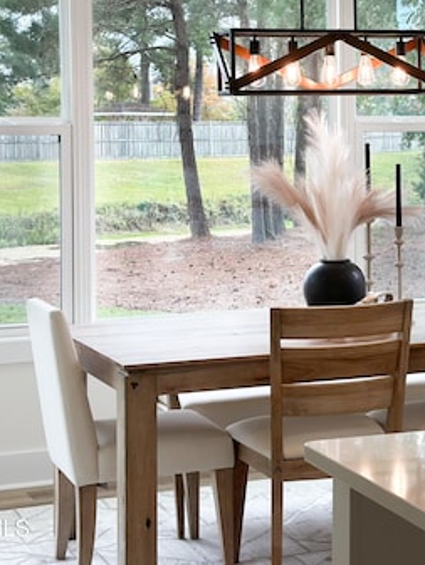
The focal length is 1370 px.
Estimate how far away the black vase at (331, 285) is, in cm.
458.2
